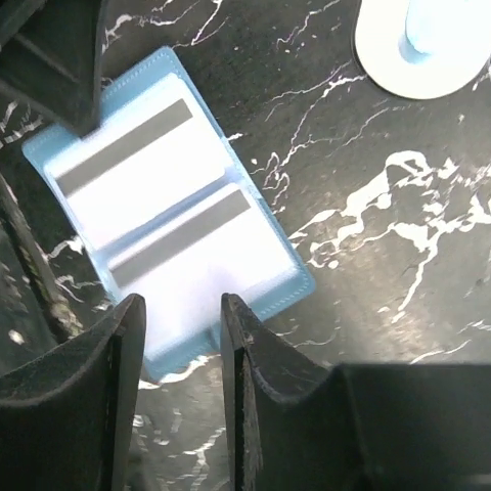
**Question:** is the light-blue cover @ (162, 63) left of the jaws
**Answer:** Yep

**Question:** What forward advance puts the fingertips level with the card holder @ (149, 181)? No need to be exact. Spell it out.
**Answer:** Ten centimetres

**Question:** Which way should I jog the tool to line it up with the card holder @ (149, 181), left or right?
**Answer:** Left

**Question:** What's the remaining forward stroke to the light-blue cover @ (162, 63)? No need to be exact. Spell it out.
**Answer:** Fifteen centimetres

